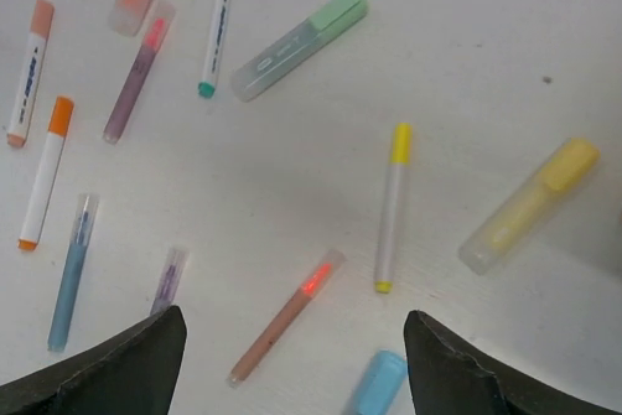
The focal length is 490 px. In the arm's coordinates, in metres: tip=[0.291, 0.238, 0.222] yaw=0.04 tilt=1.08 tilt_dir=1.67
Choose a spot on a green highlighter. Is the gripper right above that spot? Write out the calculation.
Green highlighter: at (347, 8)
Where the gripper would land: (334, 345)
Error right in the picture: about 0.011 m
Error up in the picture: about 0.246 m
Picture right, in the arm's axes = (cos(yaw), sin(yaw)) = (cos(0.04), sin(0.04)) = (0.999, 0.040)
Picture up, in the arm's axes = (-sin(yaw), cos(yaw)) = (-0.040, 0.999)
Move = error right * picture right + error up * picture up = 0.011 * (0.999, 0.040) + 0.246 * (-0.040, 0.999) = (0.001, 0.246) m
Target = tip + move = (0.291, 0.238) + (0.001, 0.246) = (0.292, 0.484) m
Distance to move = sqrt(0.001^2 + 0.246^2) = 0.246 m
Lined up (within 0.02 m)? 0.246 >= 0.02, so no
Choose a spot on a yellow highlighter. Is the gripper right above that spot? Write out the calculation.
Yellow highlighter: at (576, 156)
Where the gripper would land: (334, 345)
Error right in the picture: about 0.168 m
Error up in the picture: about 0.128 m
Picture right, in the arm's axes = (cos(yaw), sin(yaw)) = (cos(0.04), sin(0.04)) = (0.999, 0.040)
Picture up, in the arm's axes = (-sin(yaw), cos(yaw)) = (-0.040, 0.999)
Move = error right * picture right + error up * picture up = 0.168 * (0.999, 0.040) + 0.128 * (-0.040, 0.999) = (0.163, 0.135) m
Target = tip + move = (0.291, 0.238) + (0.163, 0.135) = (0.454, 0.373) m
Distance to move = sqrt(0.163^2 + 0.135^2) = 0.212 m
Lined up (within 0.02 m)? 0.212 >= 0.02, so no
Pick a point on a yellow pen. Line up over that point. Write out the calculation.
Yellow pen: at (400, 150)
Where the gripper would land: (334, 345)
Error right in the picture: about 0.049 m
Error up in the picture: about 0.138 m
Picture right, in the arm's axes = (cos(yaw), sin(yaw)) = (cos(0.04), sin(0.04)) = (0.999, 0.040)
Picture up, in the arm's axes = (-sin(yaw), cos(yaw)) = (-0.040, 0.999)
Move = error right * picture right + error up * picture up = 0.049 * (0.999, 0.040) + 0.138 * (-0.040, 0.999) = (0.043, 0.140) m
Target = tip + move = (0.291, 0.238) + (0.043, 0.140) = (0.334, 0.378) m
Distance to move = sqrt(0.043^2 + 0.140^2) = 0.146 m
Lined up before the move (within 0.02 m)? 0.146 >= 0.02, so no
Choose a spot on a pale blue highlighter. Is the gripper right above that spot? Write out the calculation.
Pale blue highlighter: at (88, 202)
Where the gripper would land: (334, 345)
Error right in the picture: about -0.188 m
Error up in the picture: about 0.106 m
Picture right, in the arm's axes = (cos(yaw), sin(yaw)) = (cos(0.04), sin(0.04)) = (0.999, 0.040)
Picture up, in the arm's axes = (-sin(yaw), cos(yaw)) = (-0.040, 0.999)
Move = error right * picture right + error up * picture up = -0.188 * (0.999, 0.040) + 0.106 * (-0.040, 0.999) = (-0.192, 0.098) m
Target = tip + move = (0.291, 0.238) + (-0.192, 0.098) = (0.099, 0.336) m
Distance to move = sqrt((-0.192)^2 + 0.098^2) = 0.216 m
Lined up (within 0.02 m)? 0.216 >= 0.02, so no
